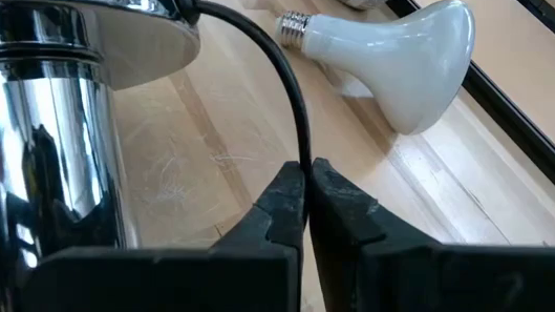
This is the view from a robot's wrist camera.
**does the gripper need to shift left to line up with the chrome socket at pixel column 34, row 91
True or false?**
True.

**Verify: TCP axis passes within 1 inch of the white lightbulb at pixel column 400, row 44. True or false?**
False.

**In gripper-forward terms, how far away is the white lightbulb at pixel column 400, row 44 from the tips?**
12.6 centimeters.

